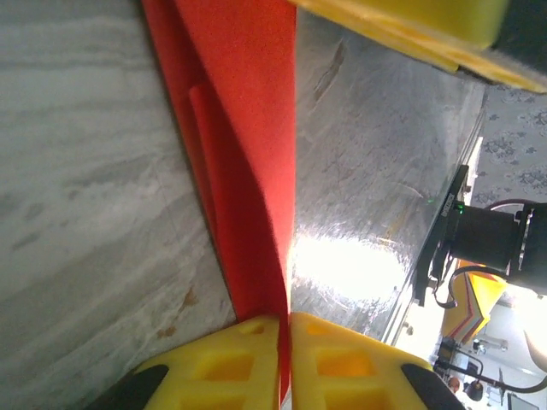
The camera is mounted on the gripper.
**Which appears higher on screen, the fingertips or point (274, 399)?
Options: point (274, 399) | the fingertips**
the fingertips

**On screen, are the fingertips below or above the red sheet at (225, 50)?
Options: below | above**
below

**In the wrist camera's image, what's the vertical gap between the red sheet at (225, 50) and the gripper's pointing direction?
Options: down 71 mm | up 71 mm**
up 71 mm

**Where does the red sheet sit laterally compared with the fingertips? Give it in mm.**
left 11 mm

